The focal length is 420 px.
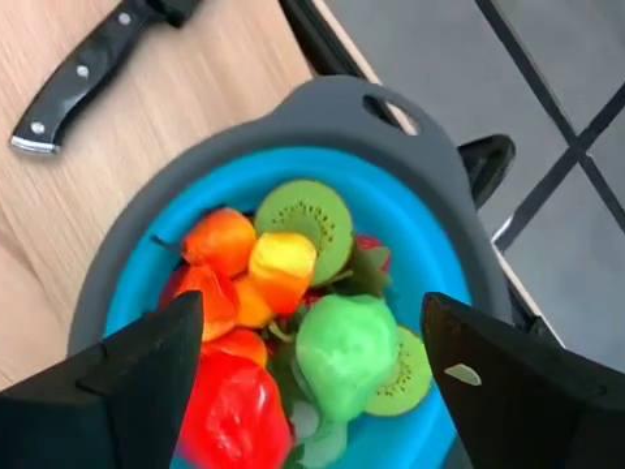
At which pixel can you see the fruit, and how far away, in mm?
(281,270), 174 mm

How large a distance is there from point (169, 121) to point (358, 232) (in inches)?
4.81

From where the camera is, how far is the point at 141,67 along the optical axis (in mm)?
228

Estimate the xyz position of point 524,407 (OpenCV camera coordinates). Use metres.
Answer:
(0.035, 0.028, 0.072)

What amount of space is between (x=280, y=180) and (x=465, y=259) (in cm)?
10.2

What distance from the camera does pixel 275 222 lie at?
197 mm

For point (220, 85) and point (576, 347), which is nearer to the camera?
point (220, 85)

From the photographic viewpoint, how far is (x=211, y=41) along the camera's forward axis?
0.814 feet

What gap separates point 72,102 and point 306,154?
0.121 metres

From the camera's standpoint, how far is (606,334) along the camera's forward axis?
72.04 inches

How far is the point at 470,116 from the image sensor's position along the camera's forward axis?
1.602 metres

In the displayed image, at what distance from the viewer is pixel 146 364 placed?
0.226 feet

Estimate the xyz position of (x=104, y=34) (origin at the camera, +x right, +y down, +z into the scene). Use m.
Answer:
(-0.108, -0.104, 0.212)

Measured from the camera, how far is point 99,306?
142mm

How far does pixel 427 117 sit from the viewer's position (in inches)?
8.16

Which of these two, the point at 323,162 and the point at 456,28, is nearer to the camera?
the point at 323,162

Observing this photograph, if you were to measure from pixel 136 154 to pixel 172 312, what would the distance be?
0.533ft

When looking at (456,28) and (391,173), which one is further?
(456,28)
